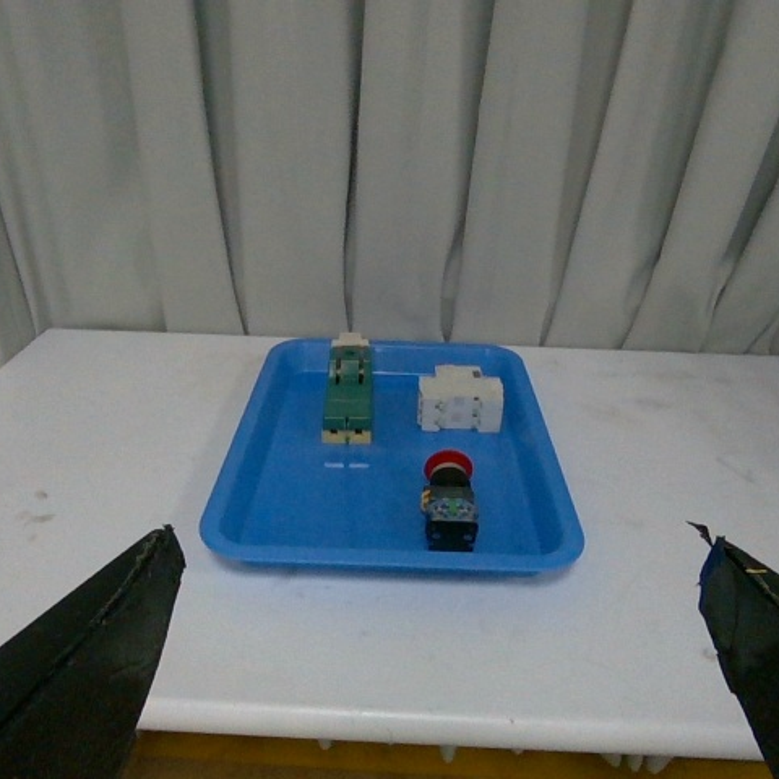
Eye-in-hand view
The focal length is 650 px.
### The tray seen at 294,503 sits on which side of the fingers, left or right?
I'd say left.

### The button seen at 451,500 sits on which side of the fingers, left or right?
I'd say right.

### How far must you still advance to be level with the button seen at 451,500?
Approximately 288 mm.

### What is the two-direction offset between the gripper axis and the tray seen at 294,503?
In gripper coordinates, pointing the fingers straight at the tray seen at 294,503 calls for a shift of 71 mm to the left and 256 mm down.

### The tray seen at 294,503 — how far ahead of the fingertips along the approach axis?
Estimated 323 mm.

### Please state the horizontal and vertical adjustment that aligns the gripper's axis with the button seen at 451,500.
You'd move 47 mm to the right and 225 mm down.

